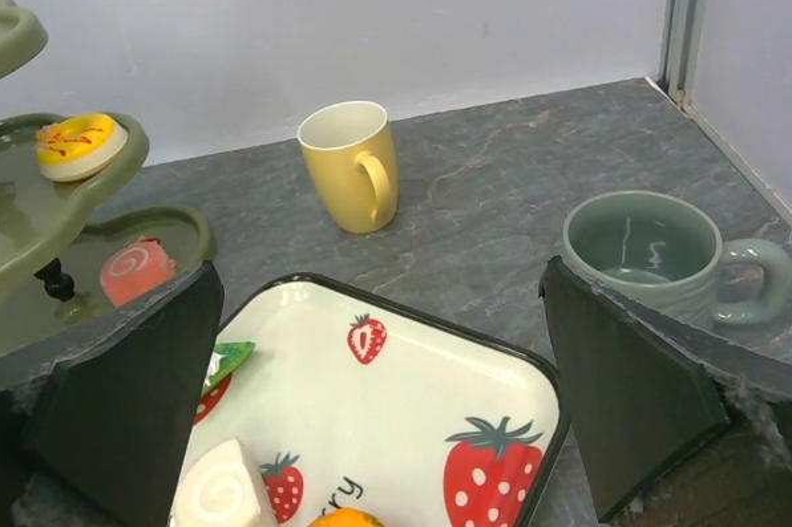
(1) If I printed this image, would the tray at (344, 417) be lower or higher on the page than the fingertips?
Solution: Lower
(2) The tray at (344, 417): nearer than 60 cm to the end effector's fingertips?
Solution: Yep
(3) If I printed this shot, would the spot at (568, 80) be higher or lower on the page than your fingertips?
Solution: Higher
